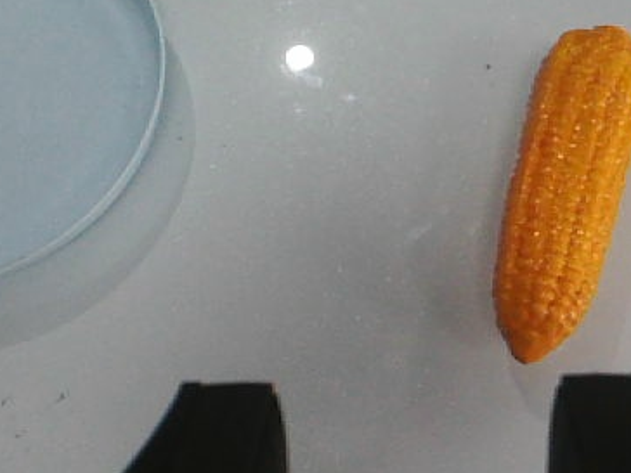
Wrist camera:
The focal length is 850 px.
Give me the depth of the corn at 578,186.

Approx. 30.7cm

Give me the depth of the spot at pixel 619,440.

Approx. 9.8cm

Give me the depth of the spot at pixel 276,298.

Approx. 35.3cm

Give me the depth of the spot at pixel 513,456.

Approx. 31.8cm

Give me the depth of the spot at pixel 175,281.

Approx. 36.3cm

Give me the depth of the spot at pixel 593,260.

Approx. 30.6cm

